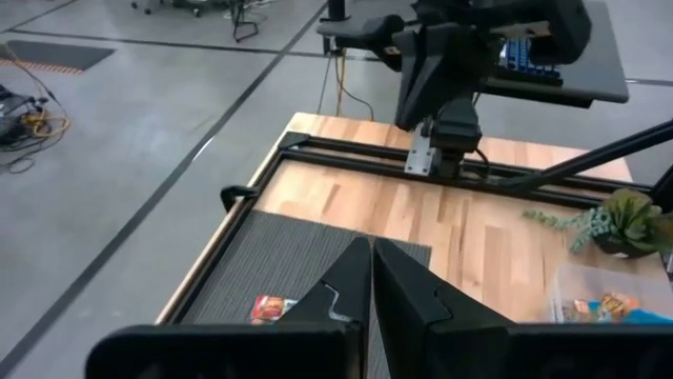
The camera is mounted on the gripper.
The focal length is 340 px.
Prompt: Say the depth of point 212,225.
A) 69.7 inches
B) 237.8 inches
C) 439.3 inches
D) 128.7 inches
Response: A

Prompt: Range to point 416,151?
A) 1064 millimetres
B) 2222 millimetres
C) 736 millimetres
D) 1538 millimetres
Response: C

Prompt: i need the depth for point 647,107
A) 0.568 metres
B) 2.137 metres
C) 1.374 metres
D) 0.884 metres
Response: B

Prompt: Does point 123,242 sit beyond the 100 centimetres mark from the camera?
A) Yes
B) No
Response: A

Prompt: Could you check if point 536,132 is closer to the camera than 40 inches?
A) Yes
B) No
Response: B

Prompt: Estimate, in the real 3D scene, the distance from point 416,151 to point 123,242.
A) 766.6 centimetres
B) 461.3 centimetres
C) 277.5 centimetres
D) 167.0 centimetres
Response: D

